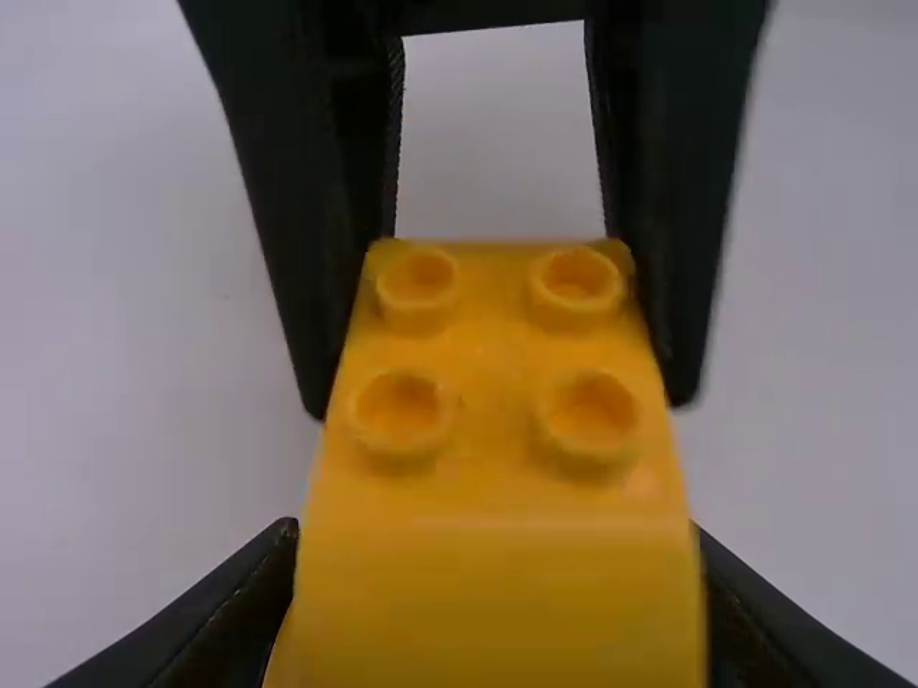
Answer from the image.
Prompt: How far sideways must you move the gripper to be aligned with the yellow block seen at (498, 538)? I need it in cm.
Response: 0.2 cm right.

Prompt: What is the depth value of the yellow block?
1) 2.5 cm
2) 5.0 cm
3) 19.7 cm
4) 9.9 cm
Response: 2

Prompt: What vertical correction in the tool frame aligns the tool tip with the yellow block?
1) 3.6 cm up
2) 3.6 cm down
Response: 1

